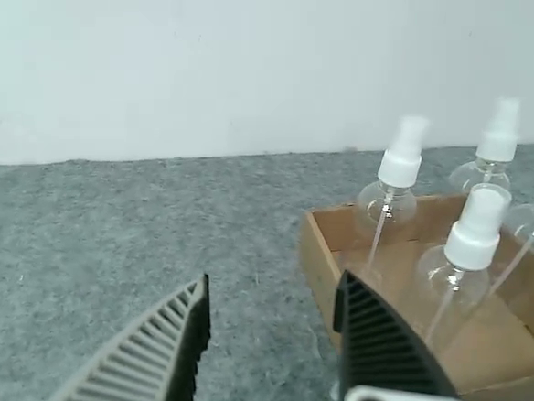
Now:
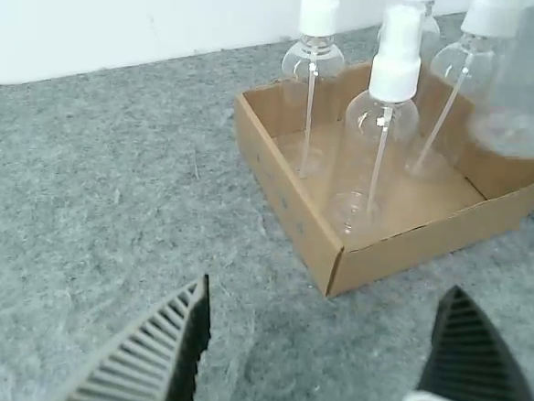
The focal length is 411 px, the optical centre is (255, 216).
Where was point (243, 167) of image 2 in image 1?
[301, 279]
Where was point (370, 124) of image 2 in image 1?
[441, 279]
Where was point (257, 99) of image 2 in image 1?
[325, 217]
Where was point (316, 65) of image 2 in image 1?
[390, 208]
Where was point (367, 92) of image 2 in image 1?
[441, 248]
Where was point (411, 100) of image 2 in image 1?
[484, 269]
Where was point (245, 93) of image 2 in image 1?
[314, 213]
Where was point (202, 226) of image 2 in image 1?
[256, 337]
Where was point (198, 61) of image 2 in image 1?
[267, 162]
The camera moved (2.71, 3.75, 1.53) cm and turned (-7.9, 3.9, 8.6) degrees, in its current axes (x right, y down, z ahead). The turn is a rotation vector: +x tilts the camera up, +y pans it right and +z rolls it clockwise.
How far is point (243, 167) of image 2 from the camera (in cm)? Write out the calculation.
In image 1: (301, 279)
Lens distortion: small
Without the rotation = (301, 279) rotated by (7.9, -3.9, -8.6) degrees = (277, 216)
Disparity in y = 216 - 167 = 49 px
Pixels from centre = 216 - 216 = 0 px
Depth = (focal length × move down - pixels from centre × move ahead) / disparity = (411 × 3.75 - 0 × 1.53) / 49 = (1541.25 - 0) / 49 = 1541.25 / 49 = 31.5 cm
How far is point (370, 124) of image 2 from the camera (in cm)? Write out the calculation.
In image 1: (441, 279)
Lens distortion: small
Without the rotation = (441, 279) rotated by (7.9, -3.9, -8.6) degrees = (410, 196)
Disparity in y = 196 - 124 = 72 px
Pixels from centre = 196 - 216 = -20 px
Depth = (focal length × move down - pixels from centre × move ahead) / disparity = (411 × 3.75 - (-20) × 1.53) / 72 = (1541.25 - (-30.6)) / 72 = 1571.85 / 72 = 21.8 cm
